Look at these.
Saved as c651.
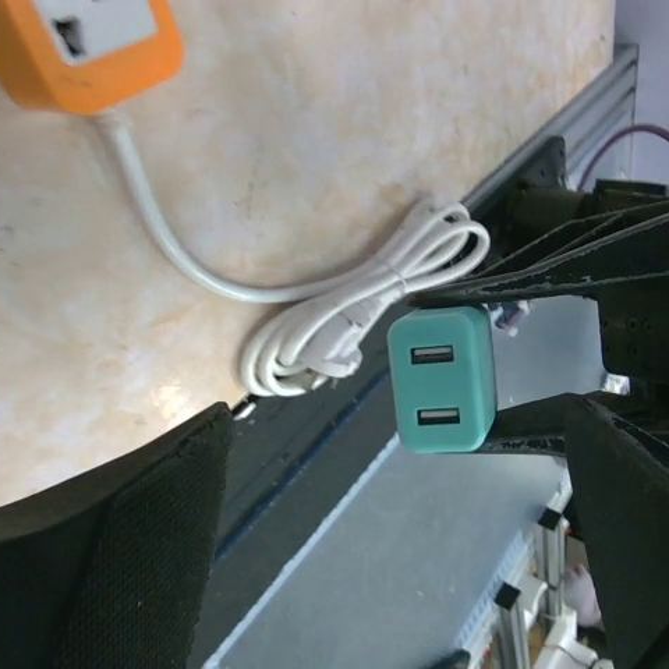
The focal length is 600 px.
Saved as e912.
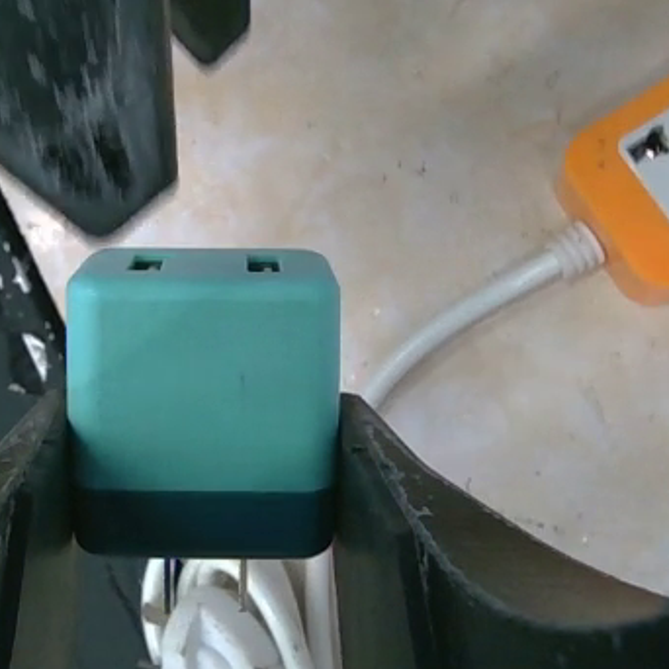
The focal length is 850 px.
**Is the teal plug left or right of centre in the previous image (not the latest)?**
Right

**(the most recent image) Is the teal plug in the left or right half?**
Left

